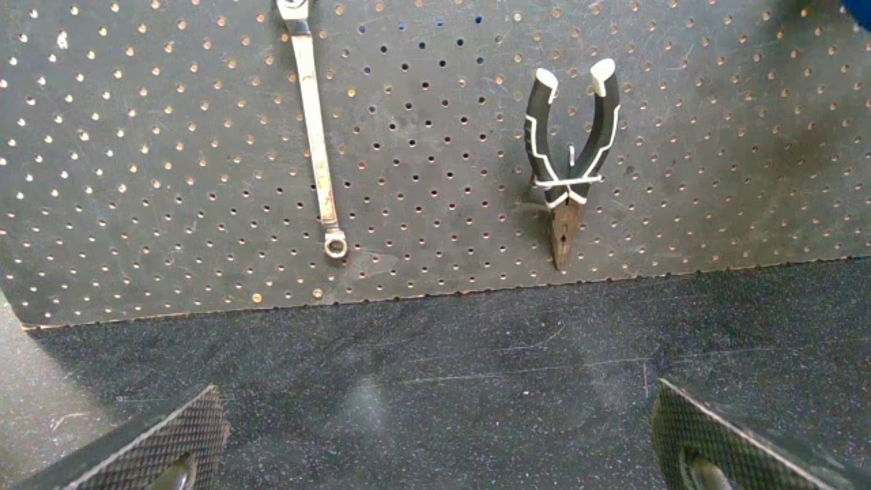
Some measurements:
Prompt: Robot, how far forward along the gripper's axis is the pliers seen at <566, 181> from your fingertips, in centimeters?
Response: ~22.4 cm

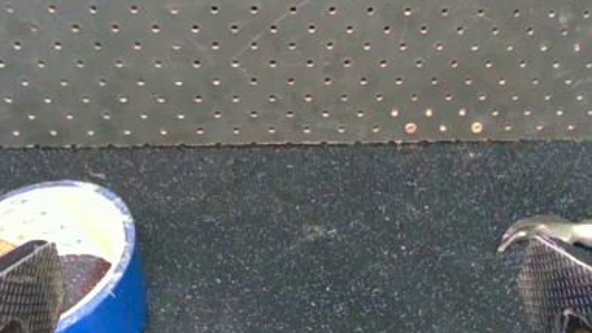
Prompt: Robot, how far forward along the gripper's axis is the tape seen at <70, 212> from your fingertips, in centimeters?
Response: ~12.6 cm

